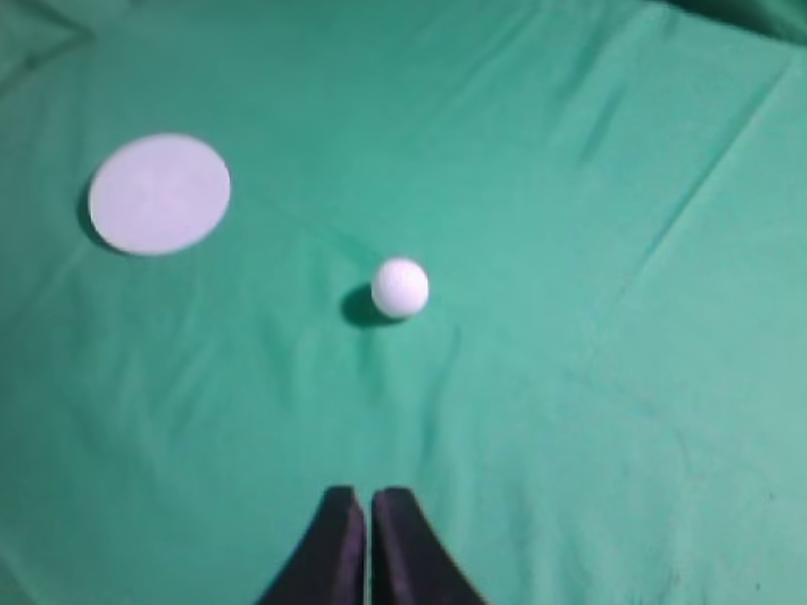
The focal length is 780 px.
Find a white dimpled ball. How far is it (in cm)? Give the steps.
Pixel: (401, 291)
Edges: (400, 257), (400, 318)
Apparent size = 318 - 257 = 61 px
True size ≈ 4.2 cm
Distance = focal length × true size / apparent size = 780 × 4.2 / 61 = 53.7 cm
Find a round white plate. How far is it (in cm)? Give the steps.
Pixel: (160, 192)
Edges: (90, 194), (230, 194)
Apparent size = 230 - 90 = 140 px
True size ≈ 12.7 cm
Distance = focal length × true size / apparent size = 780 × 12.7 / 140 = 70.8 cm
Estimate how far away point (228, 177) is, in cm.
67.1
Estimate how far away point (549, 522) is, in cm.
46.4
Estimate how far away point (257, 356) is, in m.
0.566
